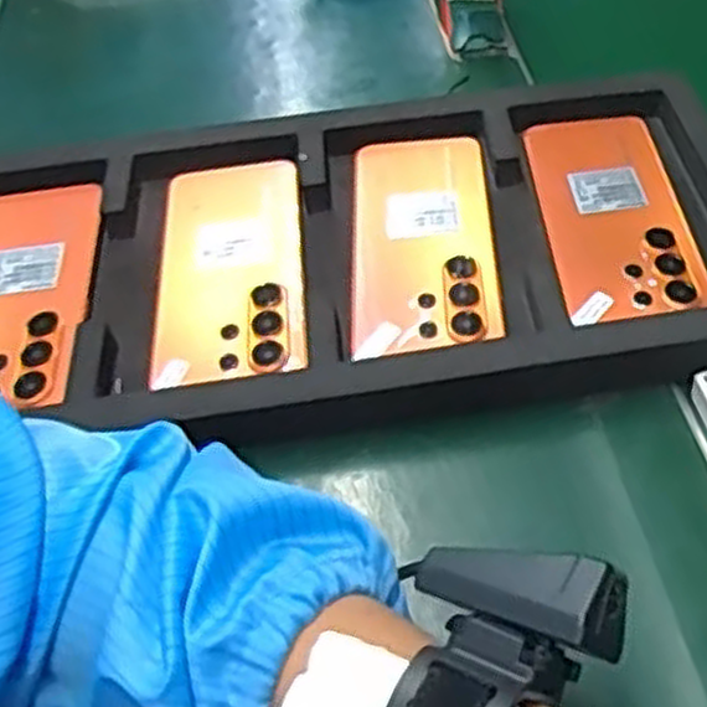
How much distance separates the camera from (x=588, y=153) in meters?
0.56

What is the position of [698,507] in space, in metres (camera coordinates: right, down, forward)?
(0.156, 0.068, 0.438)

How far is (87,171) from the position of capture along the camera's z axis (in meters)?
0.59

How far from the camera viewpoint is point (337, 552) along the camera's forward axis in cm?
37.0

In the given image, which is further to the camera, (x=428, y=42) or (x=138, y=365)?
(x=428, y=42)

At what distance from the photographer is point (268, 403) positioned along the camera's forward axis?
46.4 cm

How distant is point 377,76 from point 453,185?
0.16 m

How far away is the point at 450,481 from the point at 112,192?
10.33 inches

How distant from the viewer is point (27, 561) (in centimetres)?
36.6

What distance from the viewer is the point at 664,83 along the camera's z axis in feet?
1.87

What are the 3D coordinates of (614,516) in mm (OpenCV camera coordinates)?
(116, 71, 434)

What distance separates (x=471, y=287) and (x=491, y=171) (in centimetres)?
10.2

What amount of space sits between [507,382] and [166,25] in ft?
1.60

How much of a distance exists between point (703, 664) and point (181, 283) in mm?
315

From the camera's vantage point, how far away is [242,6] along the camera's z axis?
0.76 meters

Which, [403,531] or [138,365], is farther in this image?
[138,365]

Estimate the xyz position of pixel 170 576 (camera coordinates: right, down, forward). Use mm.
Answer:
(-59, 71, 344)

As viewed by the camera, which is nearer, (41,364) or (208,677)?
(208,677)

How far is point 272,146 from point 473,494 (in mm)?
254

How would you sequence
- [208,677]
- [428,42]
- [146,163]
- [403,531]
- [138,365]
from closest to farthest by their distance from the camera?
[208,677] → [403,531] → [138,365] → [146,163] → [428,42]

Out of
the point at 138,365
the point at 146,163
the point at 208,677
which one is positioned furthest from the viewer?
the point at 146,163

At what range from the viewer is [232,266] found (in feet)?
1.77

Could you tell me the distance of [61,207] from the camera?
0.59 metres
